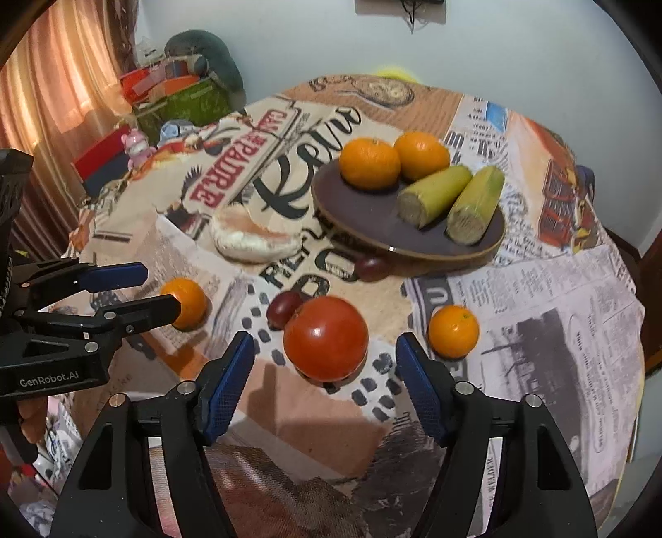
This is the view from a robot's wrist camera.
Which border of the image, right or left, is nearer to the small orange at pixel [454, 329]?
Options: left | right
right
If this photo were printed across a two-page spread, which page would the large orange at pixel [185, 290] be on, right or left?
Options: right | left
left
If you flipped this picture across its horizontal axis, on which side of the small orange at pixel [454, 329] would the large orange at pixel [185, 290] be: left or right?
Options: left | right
left
